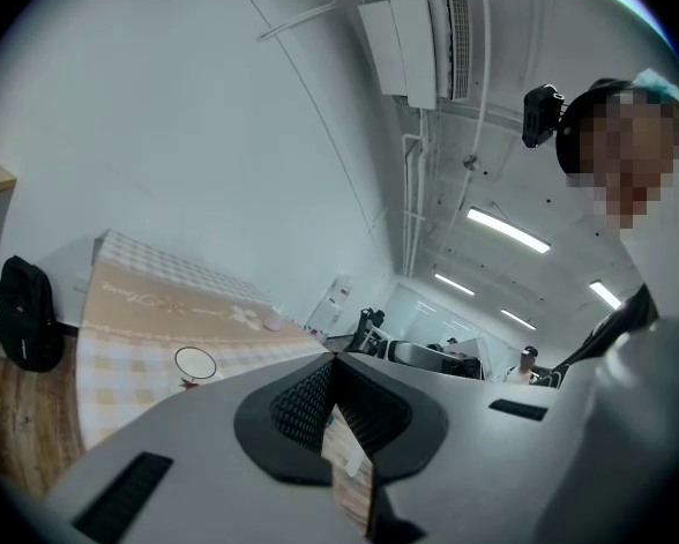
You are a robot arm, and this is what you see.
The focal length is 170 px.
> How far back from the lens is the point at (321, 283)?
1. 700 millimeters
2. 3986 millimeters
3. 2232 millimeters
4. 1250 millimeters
3
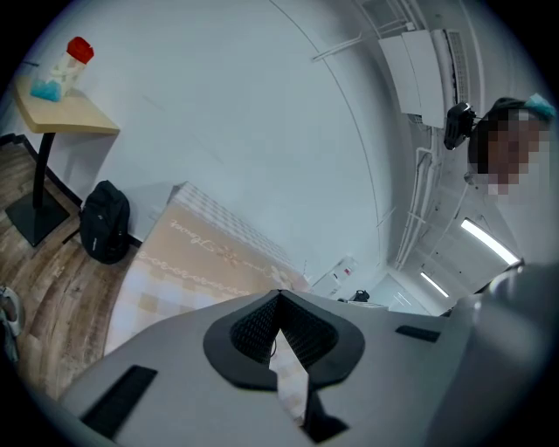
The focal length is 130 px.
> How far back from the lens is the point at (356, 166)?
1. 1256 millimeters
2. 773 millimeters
1
